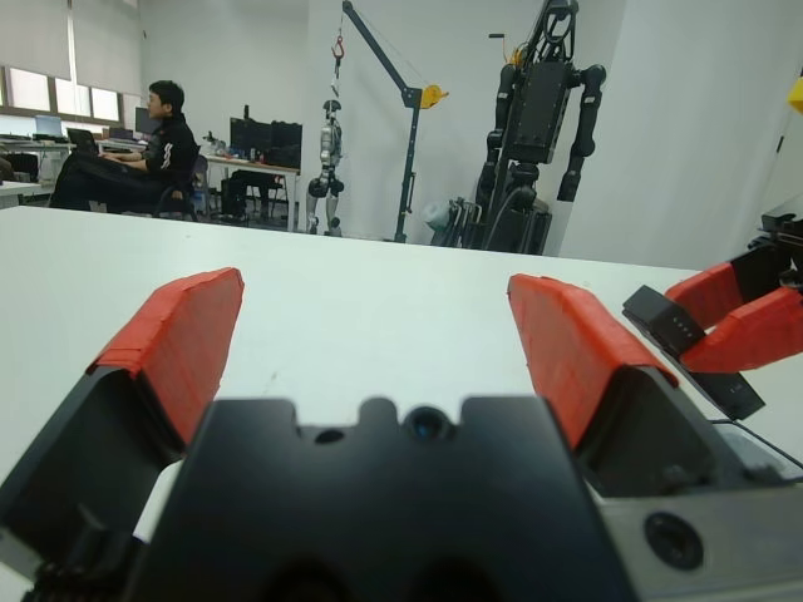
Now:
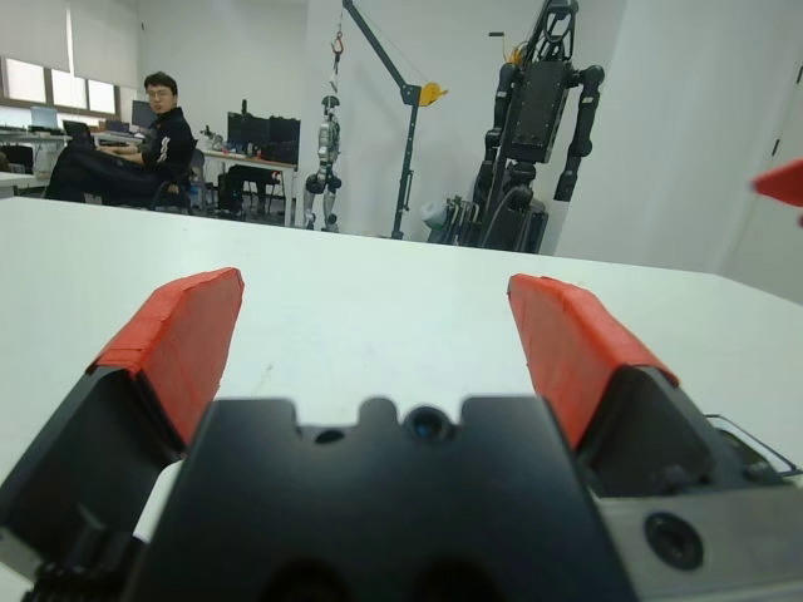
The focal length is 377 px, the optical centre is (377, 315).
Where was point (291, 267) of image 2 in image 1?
[292, 271]
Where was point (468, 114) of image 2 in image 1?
[469, 116]
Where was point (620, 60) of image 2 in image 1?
[621, 60]
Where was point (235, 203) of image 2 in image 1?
[238, 208]
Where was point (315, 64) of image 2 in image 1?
[316, 69]
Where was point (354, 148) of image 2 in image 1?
[356, 151]
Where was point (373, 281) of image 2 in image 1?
[374, 284]
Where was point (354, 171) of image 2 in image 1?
[356, 174]
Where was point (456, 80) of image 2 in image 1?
[457, 82]
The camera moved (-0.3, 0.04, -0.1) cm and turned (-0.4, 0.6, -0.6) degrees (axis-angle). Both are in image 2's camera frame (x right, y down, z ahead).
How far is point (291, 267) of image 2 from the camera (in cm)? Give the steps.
Same point in image 1: (292, 271)
Lens distortion: small
Without the rotation = (292, 271) rotated by (0.4, -0.6, 0.6) degrees = (288, 267)
Disparity in x = 288 - 291 = -3 px, too small to triangulate
Estimated depth ≈ 45.4 cm
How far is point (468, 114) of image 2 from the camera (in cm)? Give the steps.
Same point in image 1: (469, 116)
Lens distortion: small
Without the rotation = (469, 116) rotated by (0.4, -0.6, 0.6) degrees = (467, 114)
Disparity in x = 467 - 468 = -1 px, too small to triangulate
Estimated depth ≈ 204.3 cm
